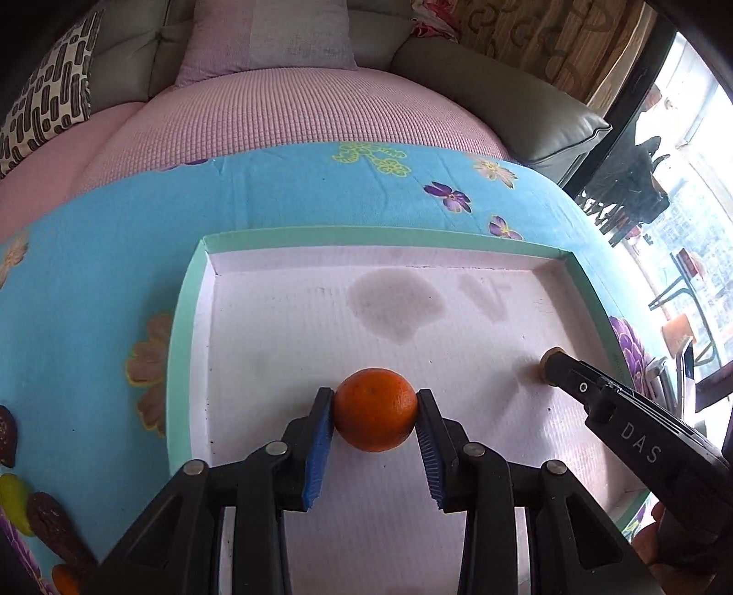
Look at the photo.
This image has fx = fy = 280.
The surface at (279,340) is it farther from camera than the surface at (225,229)? No
So how far away from us is the surface at (188,450) in this picture? Use mm. No need to be exact. Roughly 88 millimetres from the viewpoint.
Determine whether the surface at (192,463) is located at a distance greater than 30 millimetres from the camera. Yes
Looking at this photo, is the surface at (399,343) farther from the camera than the surface at (505,227)? No
How far is the surface at (524,223) from where the picture was taken? Use mm. No need to be exact. About 257 millimetres.
Distance of the surface at (524,223) relative to the surface at (188,450)? Use mm. No need to be exact. About 333 millimetres, straight-line.
Taking depth into account, what's the distance between the surface at (192,463) and the surface at (505,227)? Use mm. No need to be exact. It comes to 290 millimetres.
